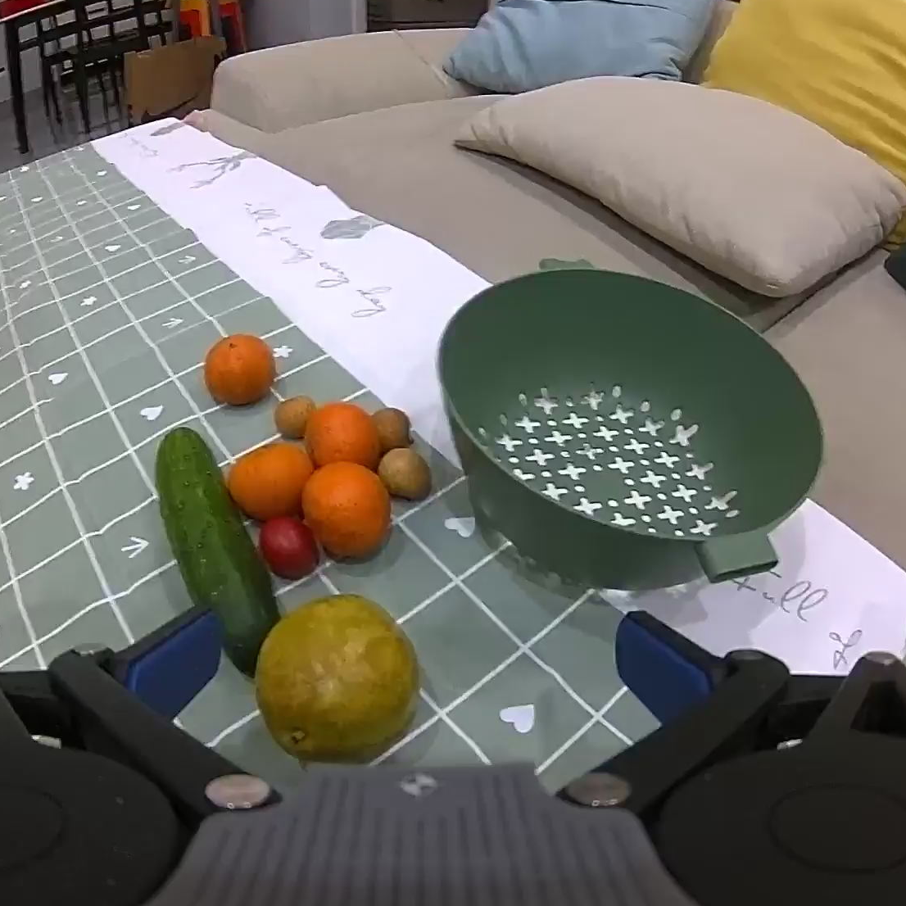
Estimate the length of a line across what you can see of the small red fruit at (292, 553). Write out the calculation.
Real span: about 3.2 cm
Edges: (273, 518), (305, 576)
Apparent span = sqrt((305 - 273)^2 + (576 - 518)^2) = 66 px
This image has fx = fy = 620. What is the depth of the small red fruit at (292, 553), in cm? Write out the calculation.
Depth = focal length * real span / apparent span = 620 * 3.2 / 66 = 30.1 cm
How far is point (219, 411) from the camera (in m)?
0.376
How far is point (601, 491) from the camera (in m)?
0.336
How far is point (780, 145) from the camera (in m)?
0.517
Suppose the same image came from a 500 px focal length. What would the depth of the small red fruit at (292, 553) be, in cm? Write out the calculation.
Depth = focal length * real span / apparent span = 500 * 3.2 / 66 = 24.2 cm
